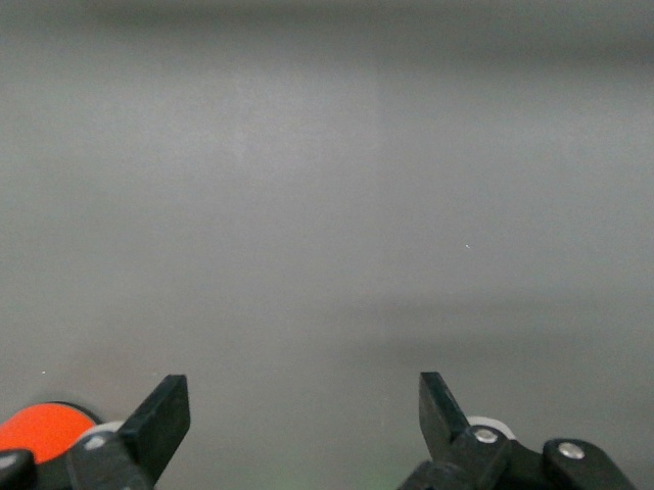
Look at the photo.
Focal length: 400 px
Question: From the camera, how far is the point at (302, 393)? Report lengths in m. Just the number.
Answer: 0.650

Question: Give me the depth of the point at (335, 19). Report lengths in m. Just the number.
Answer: 0.577

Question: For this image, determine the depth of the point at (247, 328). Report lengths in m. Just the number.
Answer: 0.637

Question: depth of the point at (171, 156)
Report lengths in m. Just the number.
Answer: 0.603

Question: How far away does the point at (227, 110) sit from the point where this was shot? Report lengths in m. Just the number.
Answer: 0.594

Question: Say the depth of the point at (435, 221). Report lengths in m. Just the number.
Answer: 0.613

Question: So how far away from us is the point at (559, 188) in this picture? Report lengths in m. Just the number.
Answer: 0.606

